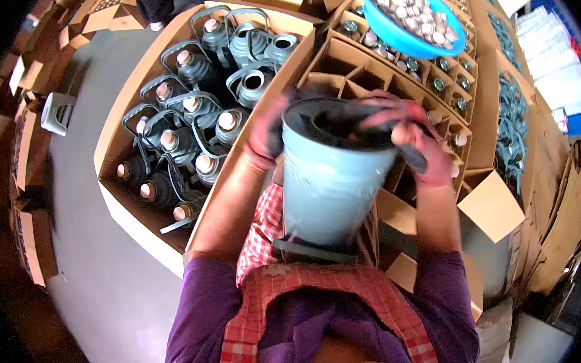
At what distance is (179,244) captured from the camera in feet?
1.448

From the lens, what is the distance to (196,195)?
1.771 ft

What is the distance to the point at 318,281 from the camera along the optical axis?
230 mm

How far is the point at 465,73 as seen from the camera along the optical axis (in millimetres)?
494

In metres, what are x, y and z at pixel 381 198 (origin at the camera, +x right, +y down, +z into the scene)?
(0.279, 0.053, 0.595)

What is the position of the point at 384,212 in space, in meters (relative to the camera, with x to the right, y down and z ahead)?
(0.301, 0.099, 0.612)

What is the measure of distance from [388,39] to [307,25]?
0.824 ft

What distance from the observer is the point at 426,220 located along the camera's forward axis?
267 mm

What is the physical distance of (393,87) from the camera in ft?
1.815

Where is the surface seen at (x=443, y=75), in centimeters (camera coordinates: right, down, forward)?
(53.3, -37.3, 50.8)

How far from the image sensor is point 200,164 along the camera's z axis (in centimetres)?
48.8

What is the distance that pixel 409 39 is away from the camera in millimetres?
424

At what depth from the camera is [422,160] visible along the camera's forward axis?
181 millimetres
